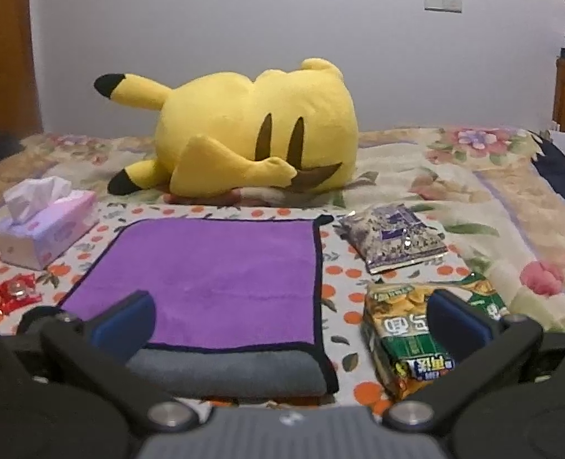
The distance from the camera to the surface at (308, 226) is 0.594 meters.
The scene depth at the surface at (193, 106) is 0.707 meters.
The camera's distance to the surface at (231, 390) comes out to 0.320 meters.
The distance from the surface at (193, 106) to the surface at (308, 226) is 0.313 meters.
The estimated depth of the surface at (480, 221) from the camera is 0.623 meters.
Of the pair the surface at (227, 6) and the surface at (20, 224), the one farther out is the surface at (227, 6).
